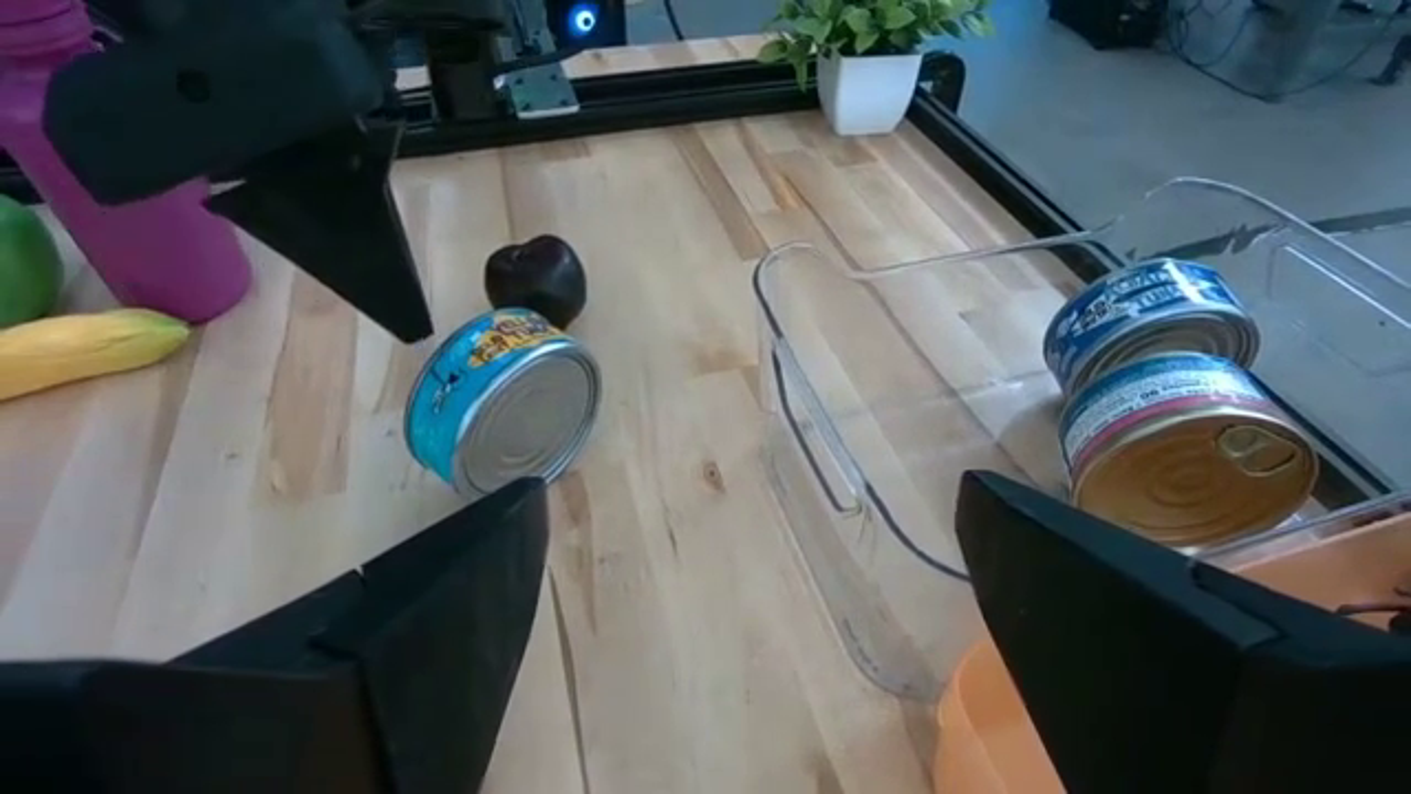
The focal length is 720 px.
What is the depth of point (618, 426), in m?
0.371
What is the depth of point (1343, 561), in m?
0.259
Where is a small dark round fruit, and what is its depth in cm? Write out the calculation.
Position in the image: (536, 279)
Edge pixels: (487, 259), (586, 290)
Size in the image = √((586 - 487)² + (290 - 259)²) = 104 px
Actual size ≈ 5.6 cm
Depth = focal length × actual size / size in the image = 720 × 5.6 / 104 = 38.8 cm
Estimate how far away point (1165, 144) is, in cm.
243.0
